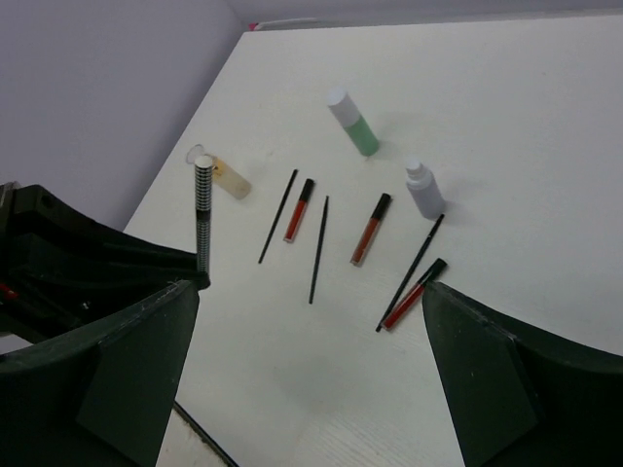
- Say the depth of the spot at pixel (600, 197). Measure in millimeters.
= 391
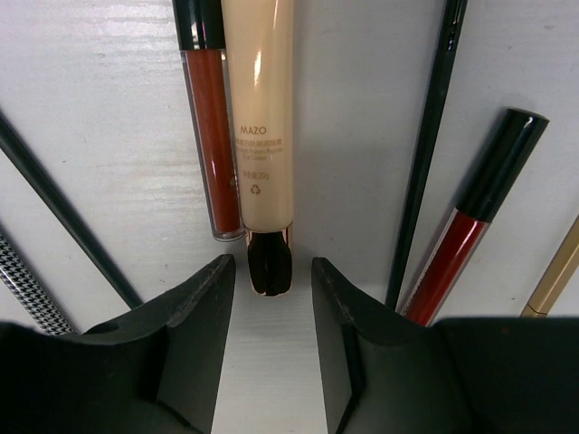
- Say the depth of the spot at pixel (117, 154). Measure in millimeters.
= 129
